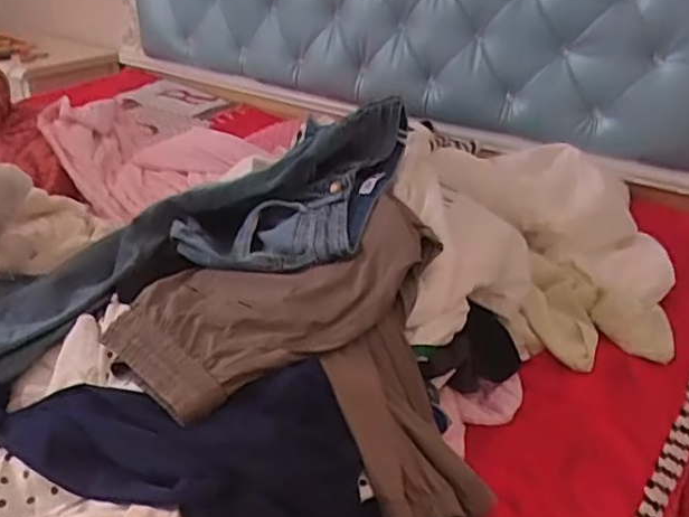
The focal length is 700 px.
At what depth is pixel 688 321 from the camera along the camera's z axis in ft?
3.423

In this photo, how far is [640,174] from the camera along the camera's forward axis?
134.6 cm

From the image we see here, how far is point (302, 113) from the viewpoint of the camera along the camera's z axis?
1.873 m

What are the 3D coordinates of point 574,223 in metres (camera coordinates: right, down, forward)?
(0.378, -0.058, 1.144)

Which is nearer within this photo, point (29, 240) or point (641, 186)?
point (29, 240)

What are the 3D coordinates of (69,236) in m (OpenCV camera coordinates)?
(-0.430, -0.034, 1.097)

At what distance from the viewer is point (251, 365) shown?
676 millimetres

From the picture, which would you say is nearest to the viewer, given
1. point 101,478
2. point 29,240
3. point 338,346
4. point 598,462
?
point 101,478

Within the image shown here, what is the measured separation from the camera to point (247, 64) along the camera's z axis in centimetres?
188.9

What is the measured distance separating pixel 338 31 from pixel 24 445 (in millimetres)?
1412

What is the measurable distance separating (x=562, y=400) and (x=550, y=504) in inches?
6.32

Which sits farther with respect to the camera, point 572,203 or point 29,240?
point 572,203

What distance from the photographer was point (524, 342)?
95.6cm

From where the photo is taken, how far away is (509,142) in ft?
4.776

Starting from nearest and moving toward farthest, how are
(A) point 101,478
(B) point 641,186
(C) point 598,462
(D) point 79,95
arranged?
(A) point 101,478, (C) point 598,462, (B) point 641,186, (D) point 79,95

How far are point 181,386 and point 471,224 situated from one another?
1.492 ft

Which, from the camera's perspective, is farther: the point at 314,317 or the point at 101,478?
the point at 314,317

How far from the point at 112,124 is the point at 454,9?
78.1 centimetres

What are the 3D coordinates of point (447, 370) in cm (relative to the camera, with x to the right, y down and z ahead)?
(12.1, 13.2, 81.6)

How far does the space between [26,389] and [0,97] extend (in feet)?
3.253

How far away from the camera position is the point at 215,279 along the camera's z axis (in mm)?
846

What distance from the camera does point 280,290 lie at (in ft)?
2.628

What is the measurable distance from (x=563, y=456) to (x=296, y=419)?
0.386 metres
